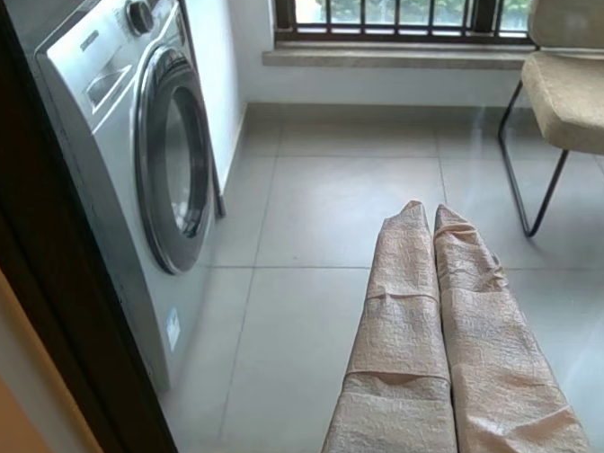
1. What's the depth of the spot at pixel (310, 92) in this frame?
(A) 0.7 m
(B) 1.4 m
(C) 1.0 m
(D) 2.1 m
(D) 2.1 m
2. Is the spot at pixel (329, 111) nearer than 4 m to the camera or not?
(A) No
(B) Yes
(B) Yes
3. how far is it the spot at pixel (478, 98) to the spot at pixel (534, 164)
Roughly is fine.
0.4 m
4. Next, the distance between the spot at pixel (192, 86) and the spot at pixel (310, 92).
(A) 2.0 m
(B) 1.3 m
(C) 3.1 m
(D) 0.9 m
(D) 0.9 m
